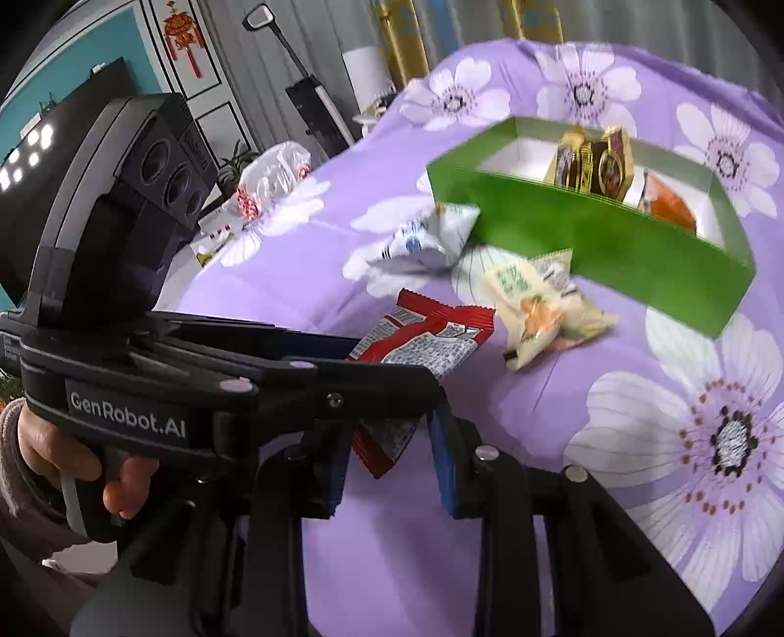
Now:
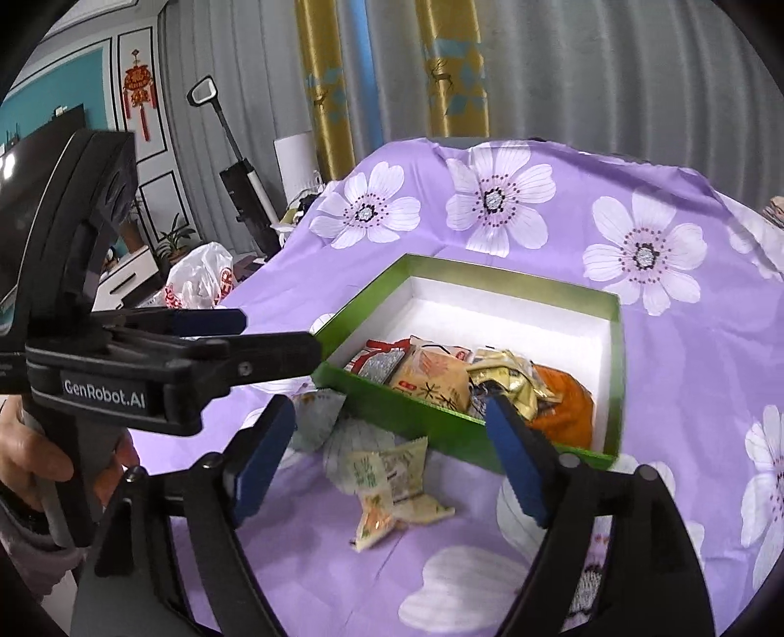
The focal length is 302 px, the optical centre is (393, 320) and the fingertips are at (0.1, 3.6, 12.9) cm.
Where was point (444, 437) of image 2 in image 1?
[588, 251]
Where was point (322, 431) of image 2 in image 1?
[453, 250]
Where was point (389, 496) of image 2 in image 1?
[552, 291]
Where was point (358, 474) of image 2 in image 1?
[504, 282]
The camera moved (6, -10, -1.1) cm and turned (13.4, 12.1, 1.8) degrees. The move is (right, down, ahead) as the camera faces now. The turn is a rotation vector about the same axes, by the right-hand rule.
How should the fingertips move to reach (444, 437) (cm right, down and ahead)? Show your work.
Match in image 1: (588, 251)
Lens distortion: too large to triangulate
Depth ~ 21.6 cm
Right of the camera ~ 3.9 cm
Down from the camera ~ 9.0 cm
Offset = (right, down, depth) - fingertips = (3.9, 9.0, 21.6) - (0.1, 3.6, 12.9) = (3.8, 5.4, 8.7) cm
Between the fingers? no
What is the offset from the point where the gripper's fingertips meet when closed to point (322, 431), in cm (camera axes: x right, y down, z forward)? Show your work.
Match in image 1: (453, 250)
Lens distortion: too large to triangulate
Depth ~ 25.3 cm
Right of the camera ~ -6.4 cm
Down from the camera ~ 10.1 cm
Offset = (right, down, depth) - fingertips = (-6.4, 10.1, 25.3) - (0.1, 3.6, 12.9) = (-6.5, 6.5, 12.4) cm
Between the fingers? no
